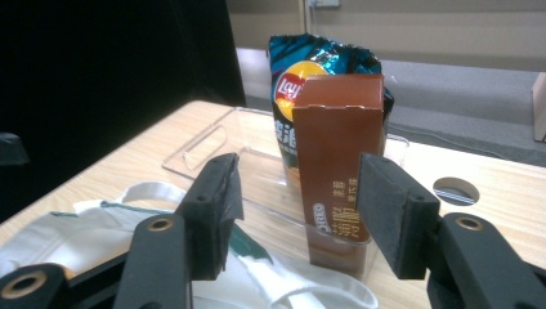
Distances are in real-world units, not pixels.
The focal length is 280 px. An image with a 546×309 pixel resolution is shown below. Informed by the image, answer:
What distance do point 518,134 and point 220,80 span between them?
1511 millimetres

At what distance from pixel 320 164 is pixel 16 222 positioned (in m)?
0.478

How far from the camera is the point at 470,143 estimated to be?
4.389ft

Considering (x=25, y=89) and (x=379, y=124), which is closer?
(x=379, y=124)

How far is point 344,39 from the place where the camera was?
1.486 metres

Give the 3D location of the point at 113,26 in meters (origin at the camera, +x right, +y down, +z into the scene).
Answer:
(-0.653, -0.535, 1.145)

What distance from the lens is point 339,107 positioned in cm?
16.2

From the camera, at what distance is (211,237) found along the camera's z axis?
2.77 inches

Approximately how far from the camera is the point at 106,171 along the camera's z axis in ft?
1.578

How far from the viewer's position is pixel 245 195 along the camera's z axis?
39.1cm

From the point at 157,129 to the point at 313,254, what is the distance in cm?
43.6

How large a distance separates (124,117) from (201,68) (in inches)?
18.31

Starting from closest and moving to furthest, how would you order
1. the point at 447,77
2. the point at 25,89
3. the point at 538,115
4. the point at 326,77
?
the point at 326,77 → the point at 25,89 → the point at 538,115 → the point at 447,77

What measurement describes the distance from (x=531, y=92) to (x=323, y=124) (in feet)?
6.776

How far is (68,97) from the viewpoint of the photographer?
1.080m

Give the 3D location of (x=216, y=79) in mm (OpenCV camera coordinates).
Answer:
(-298, -416, 1511)

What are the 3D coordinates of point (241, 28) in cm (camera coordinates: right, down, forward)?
(-19.5, -80.9, 177.5)

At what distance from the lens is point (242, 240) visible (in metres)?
0.170

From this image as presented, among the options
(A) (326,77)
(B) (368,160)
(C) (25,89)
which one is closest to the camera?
(B) (368,160)

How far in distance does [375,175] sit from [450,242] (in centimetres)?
2.9

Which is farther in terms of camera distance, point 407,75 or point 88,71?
point 407,75

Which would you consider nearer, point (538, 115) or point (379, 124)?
point (379, 124)

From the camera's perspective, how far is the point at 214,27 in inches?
51.82
